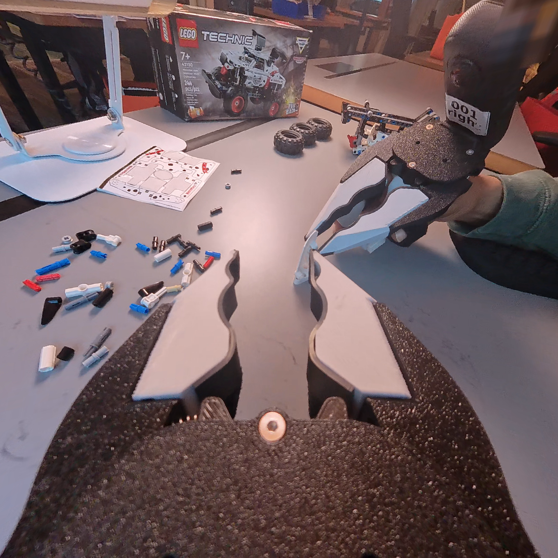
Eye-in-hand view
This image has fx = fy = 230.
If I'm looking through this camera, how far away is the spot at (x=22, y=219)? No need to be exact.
0.24 m
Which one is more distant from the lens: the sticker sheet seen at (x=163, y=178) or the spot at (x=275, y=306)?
the sticker sheet seen at (x=163, y=178)
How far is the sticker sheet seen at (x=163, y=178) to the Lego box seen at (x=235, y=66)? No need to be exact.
0.28 m
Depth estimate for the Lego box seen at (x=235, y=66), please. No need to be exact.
0.42 m
